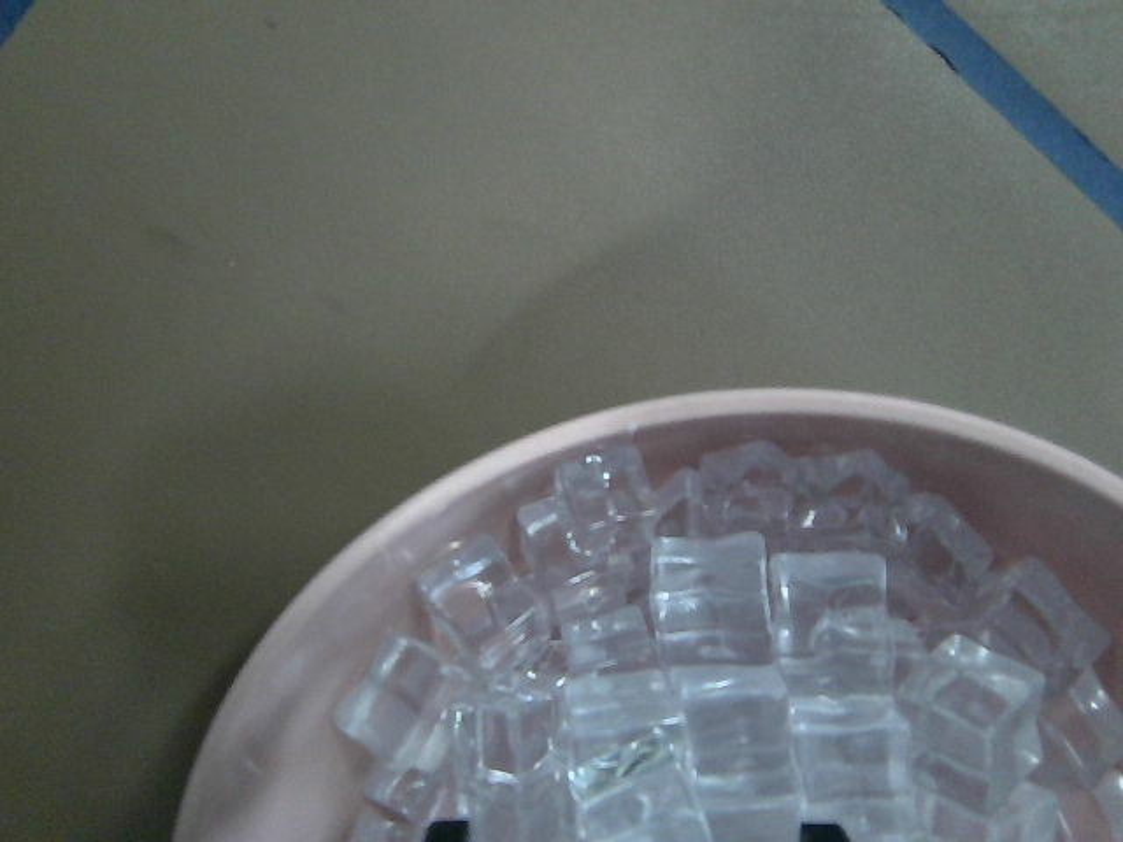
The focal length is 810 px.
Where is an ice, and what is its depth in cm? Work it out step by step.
Position in the image: (708, 579)
Edges: (705, 539), (713, 660)
Size in pixels = √((713 - 705)² + (660 - 539)²) = 121 px
Actual size ≈ 2.4 cm
Depth = focal length · actual size / size in pixels = 810 · 2.4 / 121 = 16.1 cm
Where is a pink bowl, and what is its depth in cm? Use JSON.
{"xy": [274, 776], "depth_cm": 16.4}
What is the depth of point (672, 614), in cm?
16.7
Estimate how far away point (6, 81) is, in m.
0.215
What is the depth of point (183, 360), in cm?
22.2
